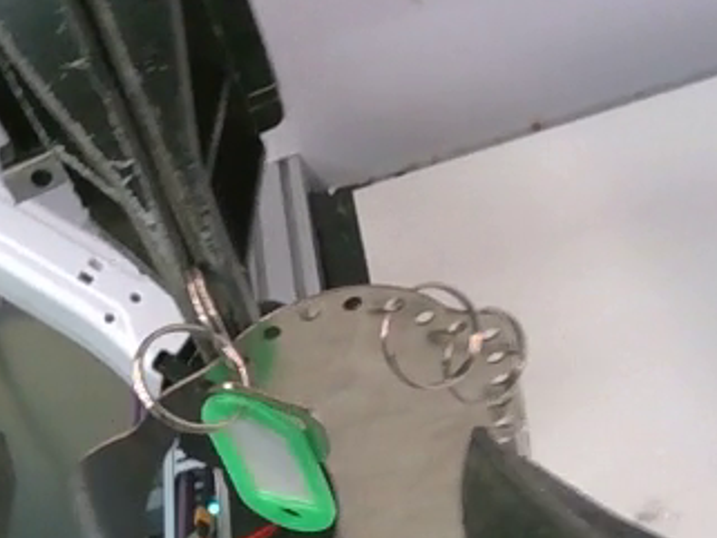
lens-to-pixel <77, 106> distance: 20.1 cm.
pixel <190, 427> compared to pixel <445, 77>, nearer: Pixel <190, 427>.
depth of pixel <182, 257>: 19.9 cm.
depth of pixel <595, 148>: 75.3 cm.
